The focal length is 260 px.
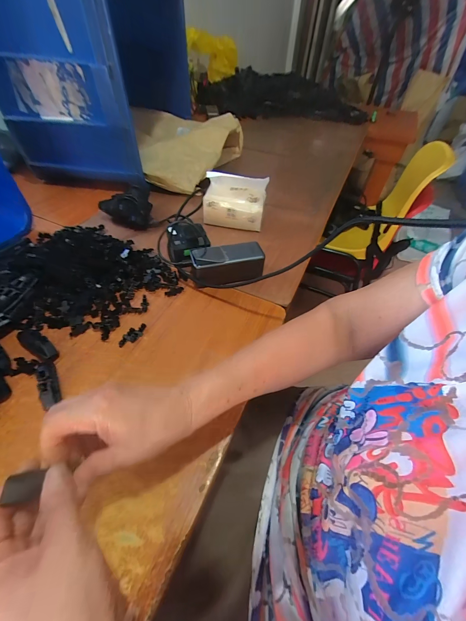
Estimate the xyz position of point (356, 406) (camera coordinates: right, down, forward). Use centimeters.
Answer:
(12.5, 9.7, 26.3)

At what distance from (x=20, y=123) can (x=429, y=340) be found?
909 millimetres

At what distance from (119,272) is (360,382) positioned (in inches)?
16.33

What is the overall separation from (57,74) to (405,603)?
0.896 metres

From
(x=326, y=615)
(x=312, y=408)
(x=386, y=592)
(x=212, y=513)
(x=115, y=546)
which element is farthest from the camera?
(x=312, y=408)

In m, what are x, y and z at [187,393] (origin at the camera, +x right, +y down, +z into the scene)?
(-0.044, 0.081, 0.254)

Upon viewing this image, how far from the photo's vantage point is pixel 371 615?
0.537 ft

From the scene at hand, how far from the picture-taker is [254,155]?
96.0cm

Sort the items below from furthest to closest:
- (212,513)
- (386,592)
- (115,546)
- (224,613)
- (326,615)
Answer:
(212,513), (224,613), (115,546), (326,615), (386,592)

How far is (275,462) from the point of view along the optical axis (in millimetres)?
381

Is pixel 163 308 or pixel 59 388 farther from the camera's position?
pixel 163 308

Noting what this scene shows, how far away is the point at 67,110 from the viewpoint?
58.8cm

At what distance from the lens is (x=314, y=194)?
1105mm

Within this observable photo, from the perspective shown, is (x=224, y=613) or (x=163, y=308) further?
(x=163, y=308)

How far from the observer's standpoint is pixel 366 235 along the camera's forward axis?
3.292 feet

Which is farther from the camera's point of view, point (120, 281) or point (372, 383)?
point (120, 281)

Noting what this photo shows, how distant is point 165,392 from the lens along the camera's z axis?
252 millimetres

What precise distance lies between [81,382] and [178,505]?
0.198m

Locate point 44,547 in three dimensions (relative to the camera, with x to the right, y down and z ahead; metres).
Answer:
(-0.128, 0.161, 0.178)

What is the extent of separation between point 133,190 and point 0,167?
9.36 inches

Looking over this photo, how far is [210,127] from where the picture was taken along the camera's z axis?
755 millimetres

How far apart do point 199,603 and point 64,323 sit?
0.404m

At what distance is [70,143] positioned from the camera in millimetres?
614
